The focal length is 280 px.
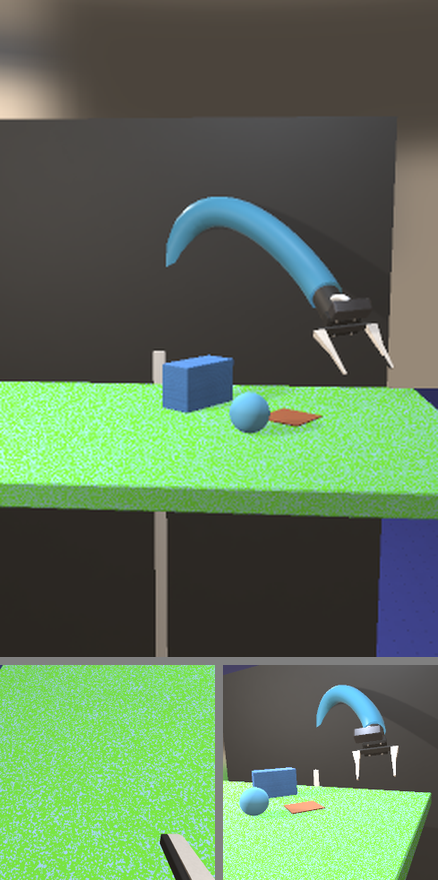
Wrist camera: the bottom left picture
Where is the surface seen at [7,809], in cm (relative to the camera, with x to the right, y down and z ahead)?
(-6.0, 2.2, 16.1)

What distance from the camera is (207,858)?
0.478 feet

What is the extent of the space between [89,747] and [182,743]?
62 millimetres

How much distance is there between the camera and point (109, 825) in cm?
15.5

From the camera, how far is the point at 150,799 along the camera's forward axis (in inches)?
6.48

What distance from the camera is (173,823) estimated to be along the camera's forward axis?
0.513 feet

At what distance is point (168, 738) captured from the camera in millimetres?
191

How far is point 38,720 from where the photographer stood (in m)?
0.20

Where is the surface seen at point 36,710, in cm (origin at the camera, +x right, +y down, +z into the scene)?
(-5.4, -4.8, 20.8)

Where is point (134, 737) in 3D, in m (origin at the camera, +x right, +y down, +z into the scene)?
(0.018, -0.024, 0.192)

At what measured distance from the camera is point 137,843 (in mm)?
150

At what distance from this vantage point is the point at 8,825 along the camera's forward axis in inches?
6.10

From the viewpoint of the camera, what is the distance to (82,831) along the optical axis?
0.15m
